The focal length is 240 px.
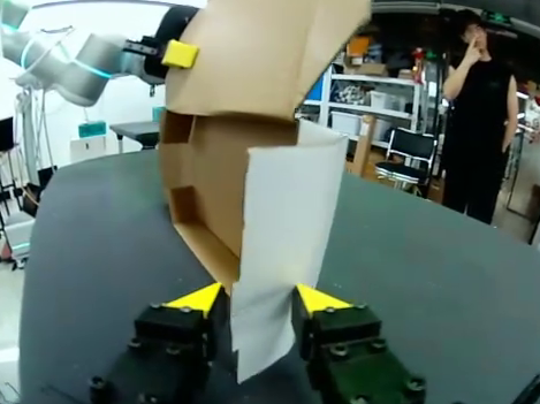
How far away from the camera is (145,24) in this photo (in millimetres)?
2220

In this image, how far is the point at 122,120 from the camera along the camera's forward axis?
2.472m

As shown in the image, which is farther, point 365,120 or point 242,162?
point 365,120

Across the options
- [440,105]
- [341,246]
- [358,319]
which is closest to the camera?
[358,319]

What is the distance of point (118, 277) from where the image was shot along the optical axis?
18.5cm

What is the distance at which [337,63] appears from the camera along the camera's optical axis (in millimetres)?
2484

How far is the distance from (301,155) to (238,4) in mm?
142

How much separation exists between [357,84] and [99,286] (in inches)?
118.52

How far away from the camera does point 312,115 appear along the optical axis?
302.5 centimetres

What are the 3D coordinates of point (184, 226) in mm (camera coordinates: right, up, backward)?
(-106, -31, -288)

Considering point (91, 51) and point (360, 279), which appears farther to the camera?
point (91, 51)

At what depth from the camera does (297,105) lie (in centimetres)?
9.1

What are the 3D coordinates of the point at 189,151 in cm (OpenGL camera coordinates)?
(-9.9, 6.2, -28.2)

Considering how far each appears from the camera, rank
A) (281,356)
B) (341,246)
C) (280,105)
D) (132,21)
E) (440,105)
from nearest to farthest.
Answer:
(280,105)
(281,356)
(341,246)
(440,105)
(132,21)

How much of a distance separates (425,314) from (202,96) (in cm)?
26.6

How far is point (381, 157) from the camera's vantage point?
2381 millimetres

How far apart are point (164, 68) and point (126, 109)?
291.5cm

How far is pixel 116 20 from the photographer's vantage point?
192.6 cm

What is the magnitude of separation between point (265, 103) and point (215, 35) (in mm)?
110

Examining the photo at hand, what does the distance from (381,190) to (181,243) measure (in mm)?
447

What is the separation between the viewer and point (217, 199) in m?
0.254

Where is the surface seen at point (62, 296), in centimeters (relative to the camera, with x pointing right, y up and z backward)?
(-18.1, -8.7, -14.2)

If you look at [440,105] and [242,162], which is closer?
[242,162]
